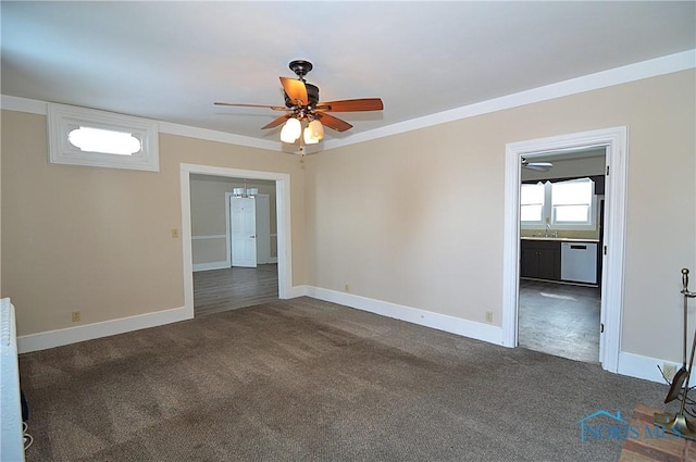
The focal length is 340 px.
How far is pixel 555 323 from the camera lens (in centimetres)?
440

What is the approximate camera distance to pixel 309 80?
10.2 ft

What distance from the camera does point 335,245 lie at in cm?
555

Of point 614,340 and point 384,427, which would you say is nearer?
point 384,427

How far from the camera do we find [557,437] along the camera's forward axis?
83.7 inches

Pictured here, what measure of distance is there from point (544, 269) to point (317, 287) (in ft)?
15.8

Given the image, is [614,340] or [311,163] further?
[311,163]

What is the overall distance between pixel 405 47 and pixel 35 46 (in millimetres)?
2677

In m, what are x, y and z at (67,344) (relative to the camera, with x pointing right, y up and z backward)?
(-3.14, -1.27, -3.78)

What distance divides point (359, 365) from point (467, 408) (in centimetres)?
105

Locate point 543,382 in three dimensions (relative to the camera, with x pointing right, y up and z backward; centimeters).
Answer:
(165, -128, -284)

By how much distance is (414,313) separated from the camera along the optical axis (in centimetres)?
447

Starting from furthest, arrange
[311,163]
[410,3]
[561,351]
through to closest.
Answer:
1. [311,163]
2. [561,351]
3. [410,3]

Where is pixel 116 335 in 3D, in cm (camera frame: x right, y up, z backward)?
(-279, -126, -407)

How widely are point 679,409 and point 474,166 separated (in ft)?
8.62

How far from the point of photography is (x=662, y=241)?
2754 mm

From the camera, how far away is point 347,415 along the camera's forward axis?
2.38 meters

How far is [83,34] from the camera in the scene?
227cm

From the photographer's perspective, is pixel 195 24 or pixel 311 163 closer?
pixel 195 24

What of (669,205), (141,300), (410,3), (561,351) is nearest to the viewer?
(410,3)

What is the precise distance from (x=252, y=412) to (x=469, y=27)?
121 inches

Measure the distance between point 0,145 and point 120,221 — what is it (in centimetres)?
126

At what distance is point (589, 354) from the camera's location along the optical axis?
340cm
